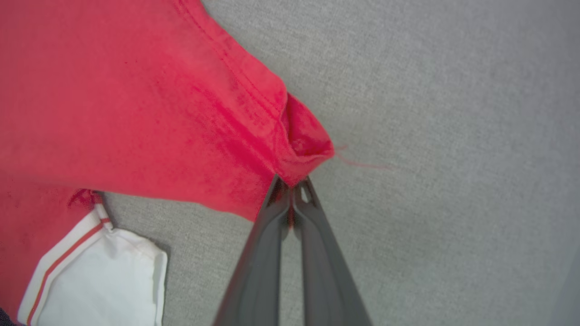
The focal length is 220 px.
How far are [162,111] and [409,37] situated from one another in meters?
0.196

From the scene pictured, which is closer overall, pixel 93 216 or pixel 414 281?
pixel 93 216

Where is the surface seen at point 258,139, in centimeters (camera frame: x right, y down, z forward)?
(-2.2, -1.5, 15.2)

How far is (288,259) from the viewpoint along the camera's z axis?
0.165 metres

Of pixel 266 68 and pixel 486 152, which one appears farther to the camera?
pixel 486 152

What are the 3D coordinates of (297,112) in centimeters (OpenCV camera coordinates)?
(0.5, -3.3, 15.0)

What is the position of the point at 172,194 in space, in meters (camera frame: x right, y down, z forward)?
(-0.085, 0.025, 0.159)

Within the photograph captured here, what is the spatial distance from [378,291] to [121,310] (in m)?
0.199

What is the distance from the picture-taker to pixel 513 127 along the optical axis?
0.179 meters

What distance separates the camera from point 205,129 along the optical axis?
15.7cm

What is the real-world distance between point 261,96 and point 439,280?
201 mm

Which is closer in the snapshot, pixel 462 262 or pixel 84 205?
pixel 84 205

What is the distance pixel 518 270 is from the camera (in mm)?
181

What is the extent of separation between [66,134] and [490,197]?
33.1cm

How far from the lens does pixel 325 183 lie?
0.544 feet

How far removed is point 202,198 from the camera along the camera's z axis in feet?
0.523

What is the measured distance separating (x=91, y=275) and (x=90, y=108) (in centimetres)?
12.4

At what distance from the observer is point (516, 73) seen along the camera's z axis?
0.180m

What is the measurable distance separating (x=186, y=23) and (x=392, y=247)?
22.7 centimetres

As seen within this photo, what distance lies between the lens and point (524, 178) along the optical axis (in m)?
0.180

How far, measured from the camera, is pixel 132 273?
0.513ft
